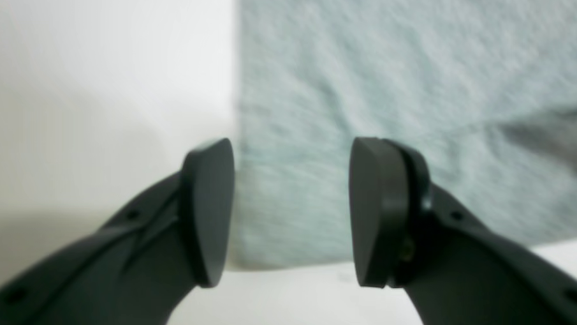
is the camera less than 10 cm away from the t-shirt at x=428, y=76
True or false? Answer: False.
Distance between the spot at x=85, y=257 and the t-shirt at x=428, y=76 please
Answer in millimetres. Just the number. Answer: 221
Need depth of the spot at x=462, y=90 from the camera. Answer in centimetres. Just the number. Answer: 22.3
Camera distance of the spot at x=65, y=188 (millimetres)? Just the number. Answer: 240
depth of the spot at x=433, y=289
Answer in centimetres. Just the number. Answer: 8.2
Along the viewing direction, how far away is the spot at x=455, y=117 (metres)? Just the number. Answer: 0.219
